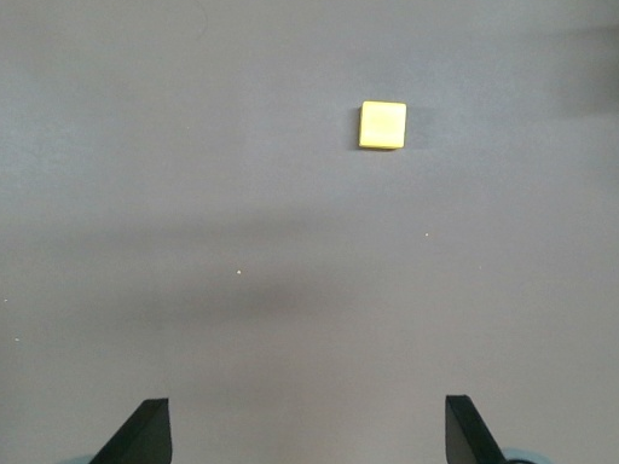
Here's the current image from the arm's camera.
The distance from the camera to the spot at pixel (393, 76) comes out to 56.2 centimeters.
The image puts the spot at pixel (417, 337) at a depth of 60.9 centimeters.
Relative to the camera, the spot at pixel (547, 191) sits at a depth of 56.8 centimeters.
